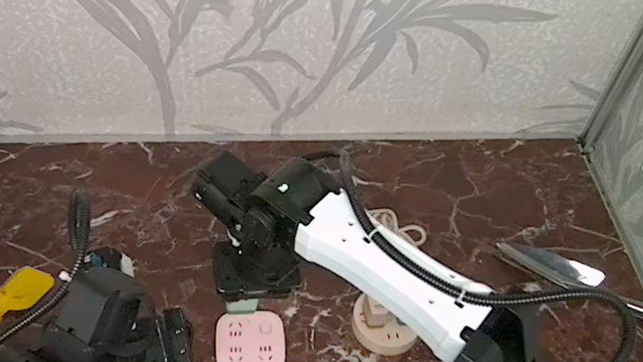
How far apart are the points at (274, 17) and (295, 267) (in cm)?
48.8
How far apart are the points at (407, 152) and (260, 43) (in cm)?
34.7
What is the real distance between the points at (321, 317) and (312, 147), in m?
0.363
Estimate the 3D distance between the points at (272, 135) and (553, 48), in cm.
52.3
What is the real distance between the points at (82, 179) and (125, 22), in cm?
29.1
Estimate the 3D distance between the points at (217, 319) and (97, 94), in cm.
49.8
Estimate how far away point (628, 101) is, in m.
1.168
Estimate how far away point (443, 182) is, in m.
1.190
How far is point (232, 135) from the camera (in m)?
1.269
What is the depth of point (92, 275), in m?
0.590
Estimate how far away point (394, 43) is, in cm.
113.5
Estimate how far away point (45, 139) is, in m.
1.275
